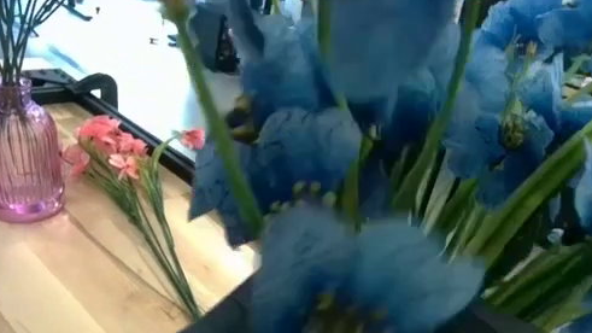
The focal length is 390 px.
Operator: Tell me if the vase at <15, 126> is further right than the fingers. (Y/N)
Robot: N
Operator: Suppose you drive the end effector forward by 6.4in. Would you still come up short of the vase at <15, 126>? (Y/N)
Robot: Y
